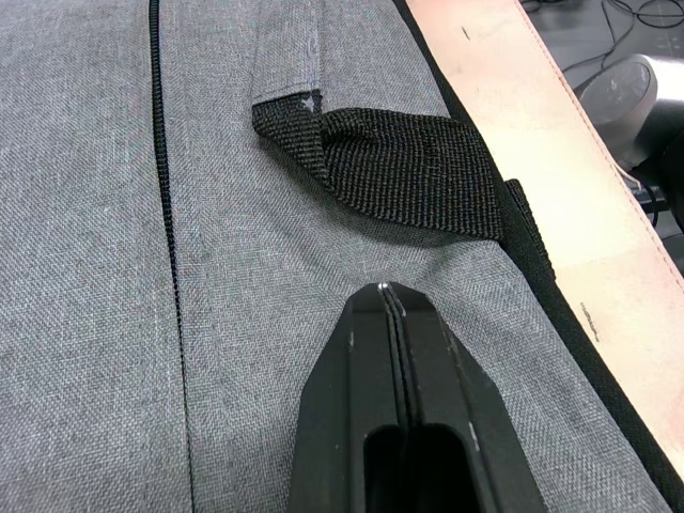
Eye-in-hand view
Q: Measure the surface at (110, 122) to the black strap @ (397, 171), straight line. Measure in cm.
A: Around 7.7 cm.
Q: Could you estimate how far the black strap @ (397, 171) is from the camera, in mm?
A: Its depth is about 113 mm.
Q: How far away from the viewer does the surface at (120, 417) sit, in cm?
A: Estimated at 7.6 cm.
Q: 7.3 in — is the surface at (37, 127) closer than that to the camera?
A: yes
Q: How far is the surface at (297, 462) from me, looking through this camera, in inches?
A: Roughly 2.3 in.
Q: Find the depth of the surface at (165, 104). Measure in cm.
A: 11.4 cm, roughly.
